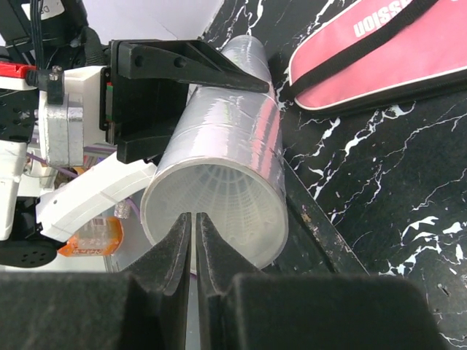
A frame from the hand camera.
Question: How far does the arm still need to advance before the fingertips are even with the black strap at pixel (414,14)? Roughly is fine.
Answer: 23 centimeters ahead.

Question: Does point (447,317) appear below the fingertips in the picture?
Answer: Yes.

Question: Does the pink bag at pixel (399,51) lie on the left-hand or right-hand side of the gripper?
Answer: The pink bag? right.

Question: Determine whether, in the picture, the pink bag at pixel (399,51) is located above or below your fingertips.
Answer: The pink bag at pixel (399,51) appears above the fingertips in the picture.

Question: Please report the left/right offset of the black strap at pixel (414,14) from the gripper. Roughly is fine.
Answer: From here, 21 centimeters to the right.

